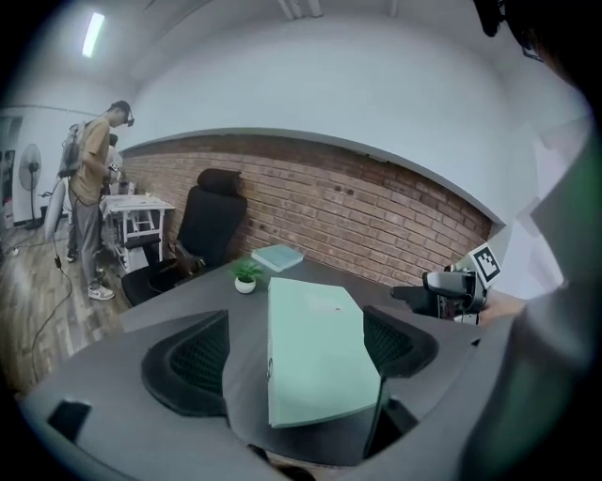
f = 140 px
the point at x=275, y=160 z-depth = 83 centimeters
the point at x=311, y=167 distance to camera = 78 centimeters
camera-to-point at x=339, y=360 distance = 19 centimeters
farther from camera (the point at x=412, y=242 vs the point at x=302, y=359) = The point at x=412, y=242
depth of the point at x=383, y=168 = 68 centimeters
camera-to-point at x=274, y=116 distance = 65 centimeters
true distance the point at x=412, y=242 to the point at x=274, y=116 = 108 centimeters
